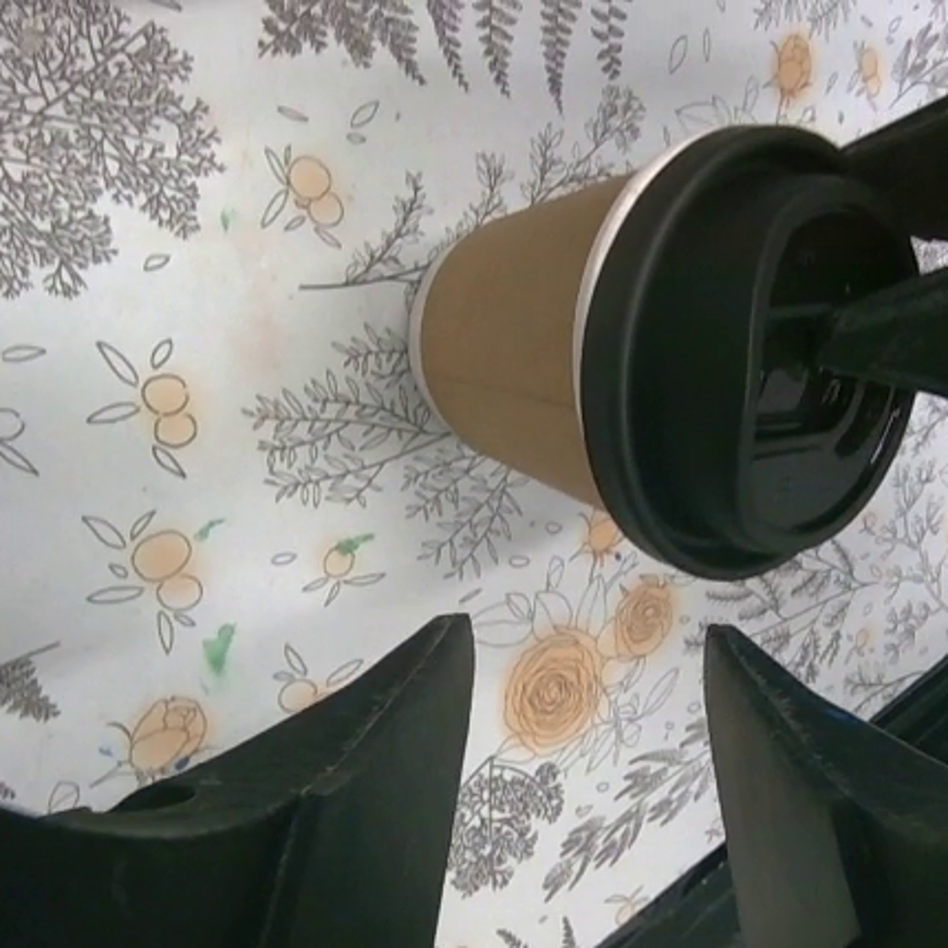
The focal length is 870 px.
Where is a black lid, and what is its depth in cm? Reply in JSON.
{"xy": [735, 453], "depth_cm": 14.4}
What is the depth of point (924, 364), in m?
0.165
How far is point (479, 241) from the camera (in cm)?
20.4
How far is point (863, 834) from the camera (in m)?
0.064
